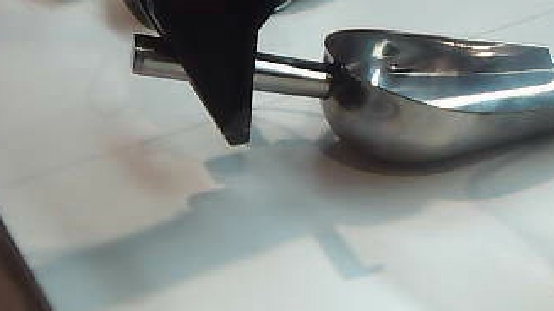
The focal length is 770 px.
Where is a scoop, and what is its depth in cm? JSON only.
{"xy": [409, 97], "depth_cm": 38.9}
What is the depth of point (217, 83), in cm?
36.1
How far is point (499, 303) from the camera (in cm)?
32.4
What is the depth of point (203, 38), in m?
0.346
